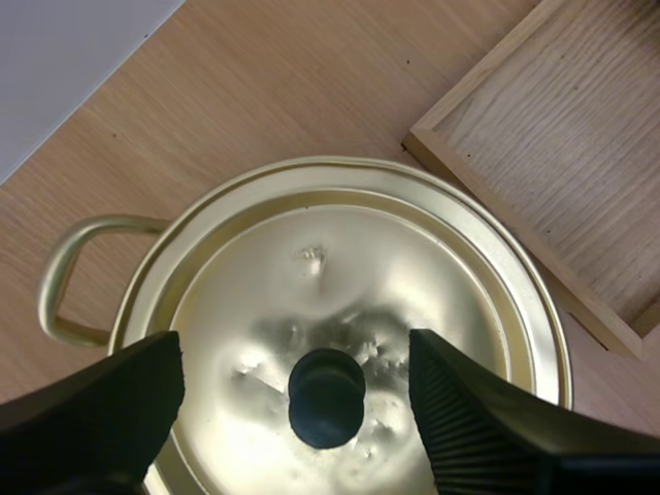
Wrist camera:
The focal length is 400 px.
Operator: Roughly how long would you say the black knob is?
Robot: Approx. 34 mm.
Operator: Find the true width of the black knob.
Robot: Approx. 24 mm.
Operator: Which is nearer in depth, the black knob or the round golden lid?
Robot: The black knob.
